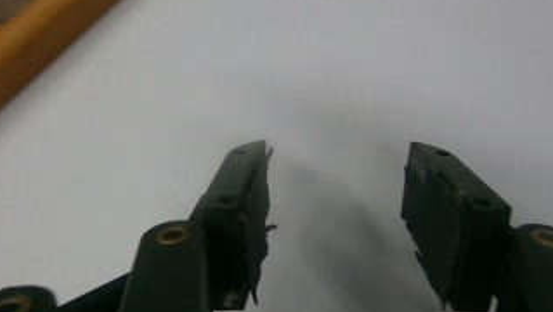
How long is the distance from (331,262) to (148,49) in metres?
0.13

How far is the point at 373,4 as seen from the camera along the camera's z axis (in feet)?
0.56

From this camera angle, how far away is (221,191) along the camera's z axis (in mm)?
75

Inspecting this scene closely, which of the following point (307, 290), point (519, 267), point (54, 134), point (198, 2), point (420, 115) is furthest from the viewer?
point (198, 2)

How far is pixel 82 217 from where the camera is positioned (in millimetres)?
144

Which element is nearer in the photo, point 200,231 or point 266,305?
point 200,231

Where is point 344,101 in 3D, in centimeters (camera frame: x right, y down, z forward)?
(2.7, -2.2, 14.9)

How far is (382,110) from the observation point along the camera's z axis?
0.473 ft

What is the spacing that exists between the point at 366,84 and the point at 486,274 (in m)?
0.10

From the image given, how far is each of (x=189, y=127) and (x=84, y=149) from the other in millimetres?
44

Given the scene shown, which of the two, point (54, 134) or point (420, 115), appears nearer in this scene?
point (420, 115)

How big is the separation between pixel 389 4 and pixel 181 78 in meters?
0.10

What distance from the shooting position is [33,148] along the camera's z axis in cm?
16.2

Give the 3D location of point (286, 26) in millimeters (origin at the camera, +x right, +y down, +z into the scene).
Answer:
(5, -59, 173)

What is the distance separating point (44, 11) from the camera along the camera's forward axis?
6.66 inches

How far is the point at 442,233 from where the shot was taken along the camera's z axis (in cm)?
7.6

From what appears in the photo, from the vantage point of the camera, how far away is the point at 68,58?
18.5 cm

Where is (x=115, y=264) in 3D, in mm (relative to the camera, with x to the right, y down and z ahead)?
(-55, 38, 134)

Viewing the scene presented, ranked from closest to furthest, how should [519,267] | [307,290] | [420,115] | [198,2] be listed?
[519,267], [307,290], [420,115], [198,2]

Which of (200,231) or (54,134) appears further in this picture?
(54,134)

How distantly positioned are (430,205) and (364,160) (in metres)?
0.05

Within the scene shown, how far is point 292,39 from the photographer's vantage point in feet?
0.55

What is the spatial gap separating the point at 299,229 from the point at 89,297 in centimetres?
7.6
